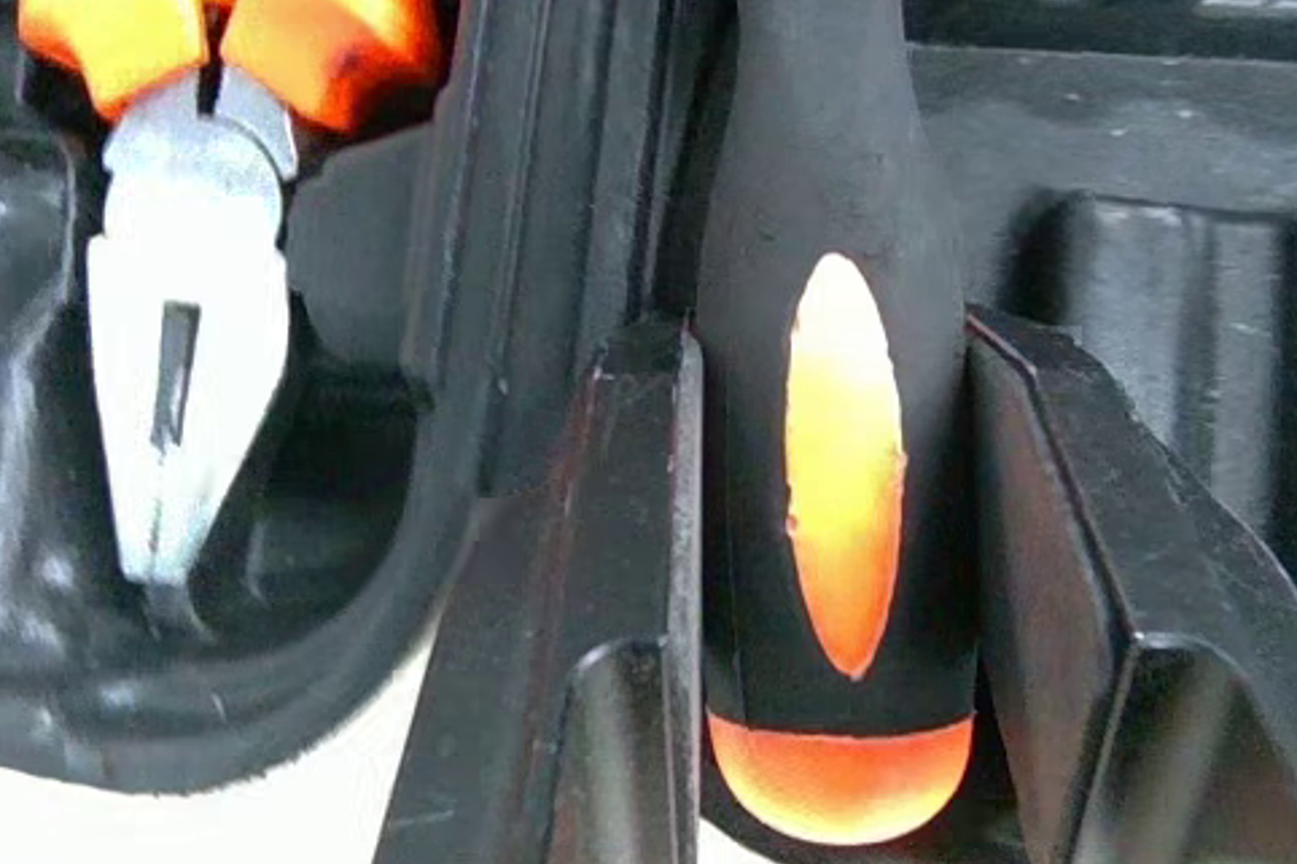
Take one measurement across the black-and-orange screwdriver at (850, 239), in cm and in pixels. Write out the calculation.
Physical span ≈ 2.0 cm
Edge pixels: (704, 243), (957, 237)
Span in pixels = √((957 − 704)² + (243 − 237)²) = 253 px
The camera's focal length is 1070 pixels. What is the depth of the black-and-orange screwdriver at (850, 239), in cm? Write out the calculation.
Distance from the camera = focal length × physical span / span in pixels = 1070 × 2.0 / 253 = 8.5 cm
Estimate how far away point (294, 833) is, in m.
0.122
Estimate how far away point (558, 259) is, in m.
0.101
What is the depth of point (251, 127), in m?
0.106
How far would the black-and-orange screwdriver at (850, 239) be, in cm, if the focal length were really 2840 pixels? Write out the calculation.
Distance from the camera = focal length × physical span / span in pixels = 2840 × 2.0 / 253 = 22.5 cm
